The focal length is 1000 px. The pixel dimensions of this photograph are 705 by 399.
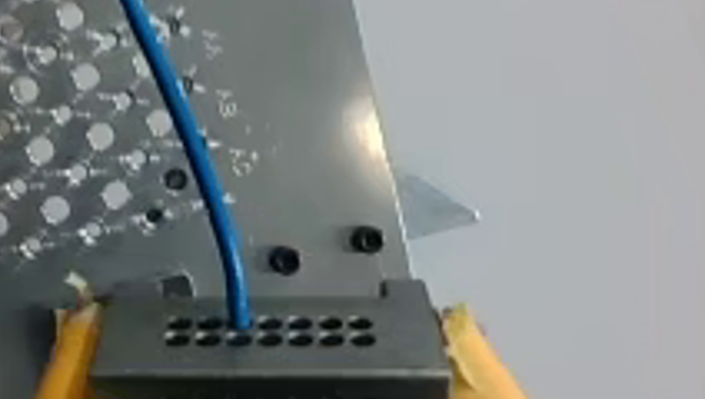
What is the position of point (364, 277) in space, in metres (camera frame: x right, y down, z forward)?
(0.004, 0.027, 0.345)

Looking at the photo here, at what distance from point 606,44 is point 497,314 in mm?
109

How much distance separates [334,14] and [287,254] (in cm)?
8.2

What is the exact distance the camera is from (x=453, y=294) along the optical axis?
1.238 ft

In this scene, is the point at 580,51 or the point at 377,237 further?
the point at 580,51

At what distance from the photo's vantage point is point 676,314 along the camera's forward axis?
406 mm

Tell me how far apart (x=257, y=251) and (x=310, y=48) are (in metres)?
0.070

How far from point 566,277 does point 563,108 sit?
64 millimetres

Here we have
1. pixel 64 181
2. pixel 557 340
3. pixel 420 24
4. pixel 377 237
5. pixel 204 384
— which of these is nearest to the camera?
pixel 204 384

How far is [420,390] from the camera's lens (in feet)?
0.388

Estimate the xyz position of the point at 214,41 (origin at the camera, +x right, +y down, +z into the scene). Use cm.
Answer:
(-4.5, -5.2, 32.8)

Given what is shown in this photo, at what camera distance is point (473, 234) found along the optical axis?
377mm

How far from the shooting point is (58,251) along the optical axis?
31.9 cm

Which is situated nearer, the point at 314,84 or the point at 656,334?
the point at 314,84

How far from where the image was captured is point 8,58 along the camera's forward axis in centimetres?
31.1

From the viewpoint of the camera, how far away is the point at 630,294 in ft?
1.308

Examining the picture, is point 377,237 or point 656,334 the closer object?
point 377,237

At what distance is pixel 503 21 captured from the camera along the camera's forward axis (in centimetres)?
37.5

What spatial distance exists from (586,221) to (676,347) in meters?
0.066

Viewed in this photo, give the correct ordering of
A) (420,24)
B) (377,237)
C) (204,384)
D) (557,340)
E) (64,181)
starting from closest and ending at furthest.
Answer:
1. (204,384)
2. (64,181)
3. (377,237)
4. (420,24)
5. (557,340)

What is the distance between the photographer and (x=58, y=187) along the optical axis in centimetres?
31.7

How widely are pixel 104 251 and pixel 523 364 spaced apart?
16.7 centimetres

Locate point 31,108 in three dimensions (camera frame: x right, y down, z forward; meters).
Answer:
(-0.103, -0.029, 0.314)
